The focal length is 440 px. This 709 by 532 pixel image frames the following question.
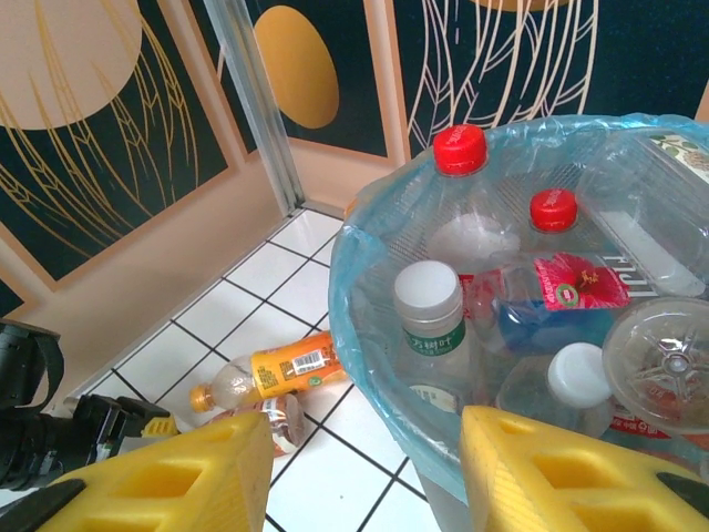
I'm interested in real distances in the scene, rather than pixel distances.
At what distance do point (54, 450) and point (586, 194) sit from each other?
17.79 inches

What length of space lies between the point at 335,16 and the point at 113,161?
1.154ft

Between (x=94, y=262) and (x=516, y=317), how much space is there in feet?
1.936

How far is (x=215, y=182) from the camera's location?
0.724 meters

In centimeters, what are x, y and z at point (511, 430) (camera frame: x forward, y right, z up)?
(7.8, 2.8, -2.9)

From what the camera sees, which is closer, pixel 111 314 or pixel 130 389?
pixel 130 389

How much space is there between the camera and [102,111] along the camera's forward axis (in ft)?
1.845

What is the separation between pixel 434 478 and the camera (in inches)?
6.22

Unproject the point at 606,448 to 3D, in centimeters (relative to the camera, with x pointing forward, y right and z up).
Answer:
(6.9, 4.0, -2.8)

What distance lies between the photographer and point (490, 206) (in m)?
0.314

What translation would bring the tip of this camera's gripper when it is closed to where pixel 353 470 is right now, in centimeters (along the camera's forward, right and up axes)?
(34.4, -0.2, -16.6)

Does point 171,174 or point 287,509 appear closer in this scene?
point 287,509

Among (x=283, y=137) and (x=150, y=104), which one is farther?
(x=283, y=137)

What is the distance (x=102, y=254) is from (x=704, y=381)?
671mm

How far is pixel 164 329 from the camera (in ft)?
2.084

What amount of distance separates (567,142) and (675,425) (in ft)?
0.614

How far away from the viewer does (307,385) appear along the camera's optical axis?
482mm

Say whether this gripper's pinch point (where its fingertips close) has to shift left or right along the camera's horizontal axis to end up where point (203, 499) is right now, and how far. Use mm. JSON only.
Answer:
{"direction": "left", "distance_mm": 23}

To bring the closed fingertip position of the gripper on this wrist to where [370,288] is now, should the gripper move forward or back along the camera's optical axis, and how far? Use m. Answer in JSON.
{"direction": "forward", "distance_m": 0.137}

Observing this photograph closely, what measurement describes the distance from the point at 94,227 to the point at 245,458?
0.632 metres

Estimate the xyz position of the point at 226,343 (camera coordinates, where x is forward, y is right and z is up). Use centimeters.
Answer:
(59.4, -17.3, -9.8)

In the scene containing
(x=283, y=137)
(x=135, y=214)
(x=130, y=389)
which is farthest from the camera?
(x=283, y=137)

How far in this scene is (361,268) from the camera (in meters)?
0.228

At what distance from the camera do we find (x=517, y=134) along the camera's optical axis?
300mm

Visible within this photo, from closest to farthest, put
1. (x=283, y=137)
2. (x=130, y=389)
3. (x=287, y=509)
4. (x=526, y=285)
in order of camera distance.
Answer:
(x=526, y=285)
(x=287, y=509)
(x=130, y=389)
(x=283, y=137)

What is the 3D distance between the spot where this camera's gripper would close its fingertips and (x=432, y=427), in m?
0.077

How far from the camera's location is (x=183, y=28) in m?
0.606
